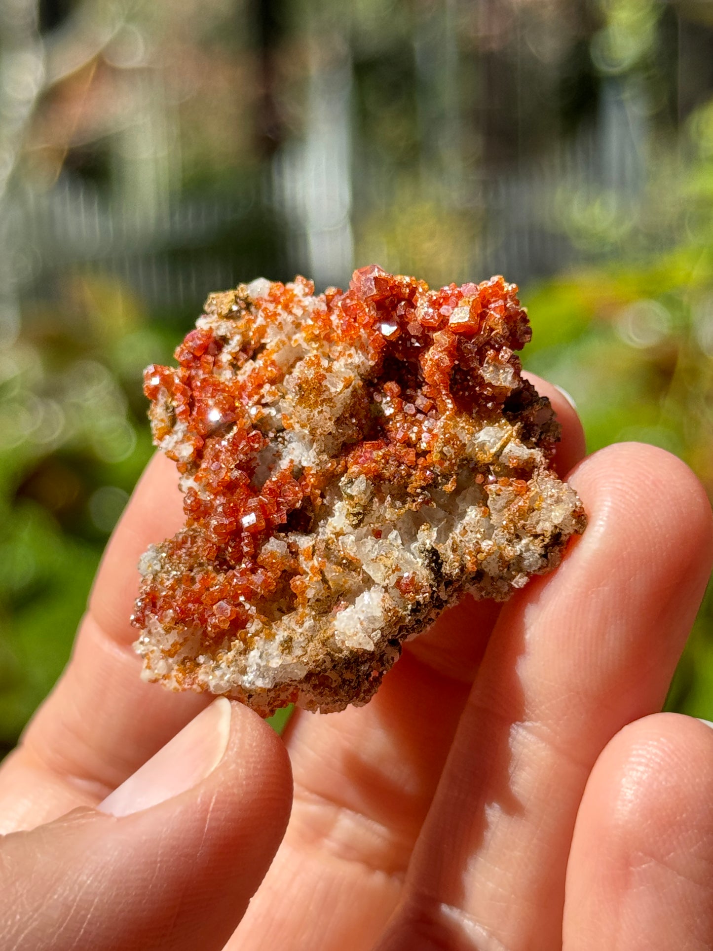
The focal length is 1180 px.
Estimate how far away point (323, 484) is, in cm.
10.2
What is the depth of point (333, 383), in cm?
10.0
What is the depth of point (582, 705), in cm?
10.1
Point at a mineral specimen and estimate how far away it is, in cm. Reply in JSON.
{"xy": [341, 482], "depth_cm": 10.0}
